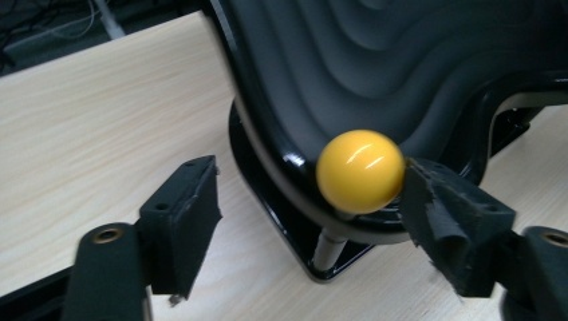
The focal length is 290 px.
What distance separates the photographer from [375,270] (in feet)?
0.713

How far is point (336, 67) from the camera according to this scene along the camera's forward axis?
0.161 metres

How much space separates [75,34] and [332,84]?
1.780m

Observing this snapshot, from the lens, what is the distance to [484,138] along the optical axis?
0.506 feet

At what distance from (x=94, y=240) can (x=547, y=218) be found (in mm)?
320

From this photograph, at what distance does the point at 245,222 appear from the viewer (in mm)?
239

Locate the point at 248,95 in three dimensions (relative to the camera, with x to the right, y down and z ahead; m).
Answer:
(-0.016, -0.030, 0.135)

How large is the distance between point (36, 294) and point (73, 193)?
9.14 inches

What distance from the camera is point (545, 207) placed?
0.810 ft

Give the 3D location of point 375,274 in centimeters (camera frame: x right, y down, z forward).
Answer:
(7.0, 8.6, 21.6)

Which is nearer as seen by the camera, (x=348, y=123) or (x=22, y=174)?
(x=348, y=123)

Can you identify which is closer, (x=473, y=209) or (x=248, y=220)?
(x=473, y=209)

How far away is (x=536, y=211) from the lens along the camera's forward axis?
245mm

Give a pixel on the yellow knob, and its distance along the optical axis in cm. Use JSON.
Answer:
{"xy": [361, 171], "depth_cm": 9.9}

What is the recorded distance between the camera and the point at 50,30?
146.8 cm

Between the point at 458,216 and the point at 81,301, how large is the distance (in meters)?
0.083

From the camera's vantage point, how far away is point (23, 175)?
264 mm

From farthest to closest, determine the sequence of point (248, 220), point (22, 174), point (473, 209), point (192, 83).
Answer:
1. point (192, 83)
2. point (22, 174)
3. point (248, 220)
4. point (473, 209)
